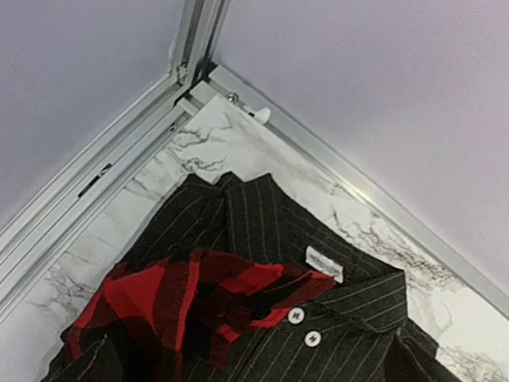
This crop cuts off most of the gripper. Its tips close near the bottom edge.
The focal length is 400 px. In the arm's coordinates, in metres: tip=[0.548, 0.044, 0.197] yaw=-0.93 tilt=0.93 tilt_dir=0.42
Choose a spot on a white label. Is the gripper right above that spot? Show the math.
White label: pixel (310, 256)
Spot straight below the gripper: (184, 351)
Offset right in the picture ≈ 0.092 m
Offset up in the picture ≈ 0.070 m
Picture right, in the arm's axes = (cos(yaw), sin(yaw)) = (cos(-0.93), sin(-0.93)) = (0.598, -0.802)
Picture up, in the arm's axes = (-sin(yaw), cos(yaw)) = (0.802, 0.598)
Move = offset right × picture right + offset up × picture up = 0.092 × (0.598, -0.802) + 0.070 × (0.802, 0.598) = (0.111, -0.032) m
Target = tip + move = (0.548, 0.044) + (0.111, -0.032) = (0.659, 0.012) m
Length of the move = √(0.111² + (-0.032)²) = 0.116 m
Lined up (within 0.02 m)? 0.116 ≥ 0.02, so no
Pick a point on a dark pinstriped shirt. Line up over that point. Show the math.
Dark pinstriped shirt: pixel (280, 380)
Spot straight below the gripper: (184, 351)
Offset right in the picture ≈ 0.065 m
Offset up in the picture ≈ -0.020 m
Picture right, in the arm's axes = (cos(yaw), sin(yaw)) = (cos(-0.93), sin(-0.93)) = (0.598, -0.802)
Picture up, in the arm's axes = (-sin(yaw), cos(yaw)) = (0.802, 0.598)
Move = offset right × picture right + offset up × picture up = 0.065 × (0.598, -0.802) + (-0.020) × (0.802, 0.598) = (0.023, -0.064) m
Target = tip + move = (0.548, 0.044) + (0.023, -0.064) = (0.571, -0.020) m
Length of the move = √(0.023² + (-0.064)²) = 0.068 m
Lined up before the move (within 0.02 m)? 0.068 ≥ 0.02, so no
